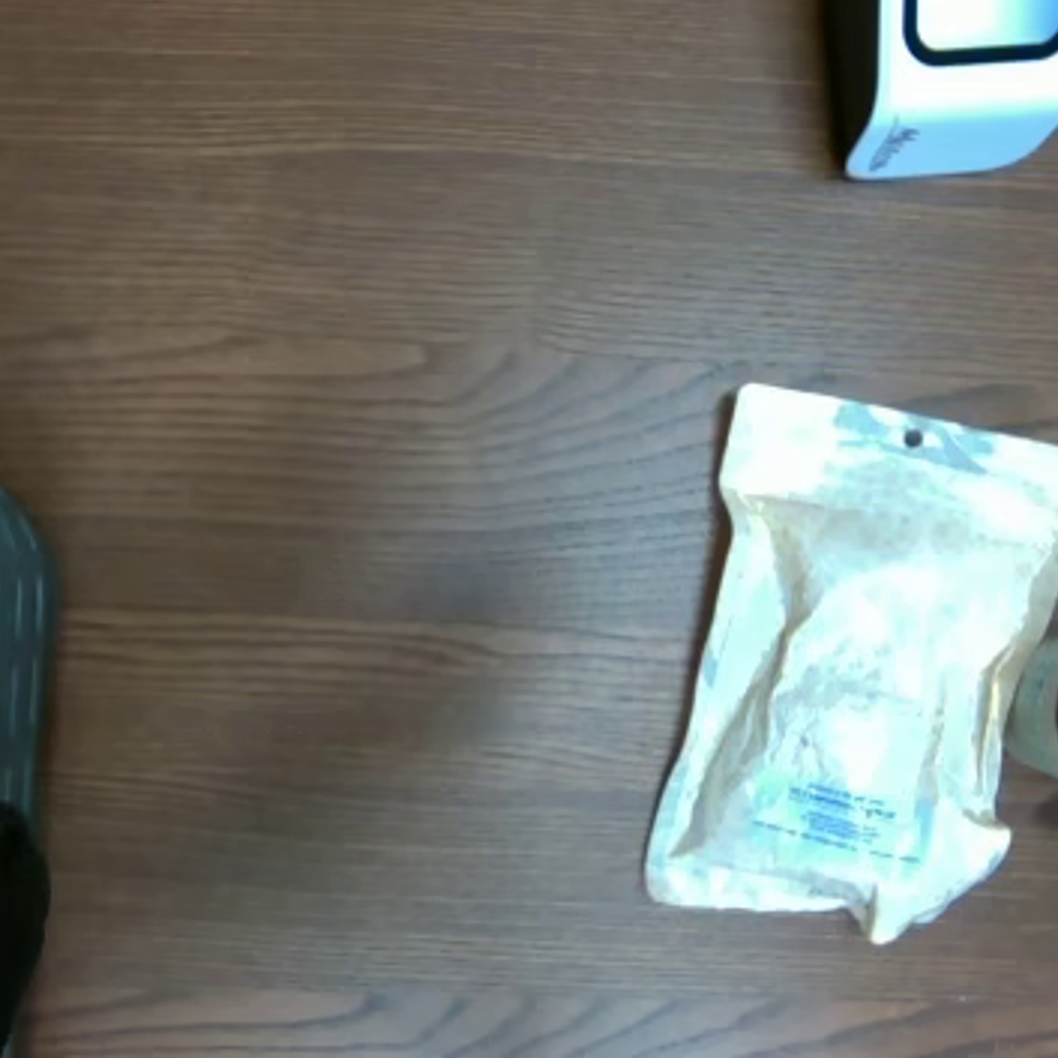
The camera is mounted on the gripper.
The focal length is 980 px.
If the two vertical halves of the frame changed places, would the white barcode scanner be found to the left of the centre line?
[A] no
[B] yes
[B] yes
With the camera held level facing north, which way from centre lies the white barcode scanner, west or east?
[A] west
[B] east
[B] east
